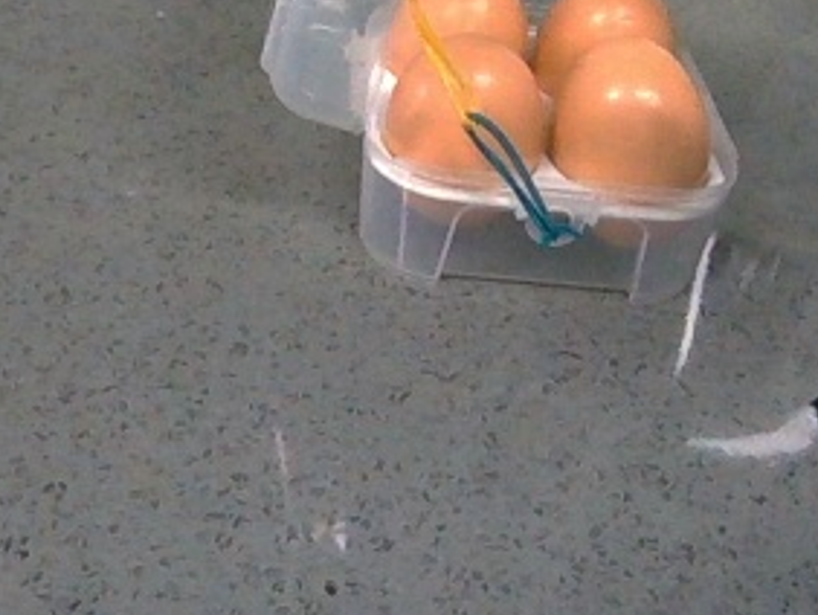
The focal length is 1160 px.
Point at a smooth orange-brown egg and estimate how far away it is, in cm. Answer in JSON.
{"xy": [630, 126], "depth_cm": 29.4}
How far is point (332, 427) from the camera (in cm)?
27.0
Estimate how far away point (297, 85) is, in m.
0.305
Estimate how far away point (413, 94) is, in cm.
30.1
